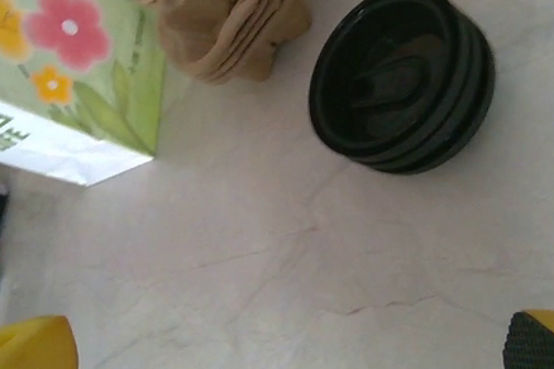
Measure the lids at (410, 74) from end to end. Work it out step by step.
Real size ≈ 8.3 cm
Endpoints: (341, 153), (464, 14)
Size in the image = √((464 - 341)² + (153 - 14)²) = 186 px
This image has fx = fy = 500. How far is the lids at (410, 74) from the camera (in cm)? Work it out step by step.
Depth = focal length · real size / size in the image = 500 · 8.3 / 186 = 22.3 cm
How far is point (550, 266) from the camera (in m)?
0.207
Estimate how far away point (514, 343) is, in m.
0.091
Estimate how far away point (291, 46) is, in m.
0.356
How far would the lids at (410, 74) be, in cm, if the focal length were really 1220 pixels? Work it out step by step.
Depth = focal length · real size / size in the image = 1220 · 8.3 / 186 = 54.4 cm
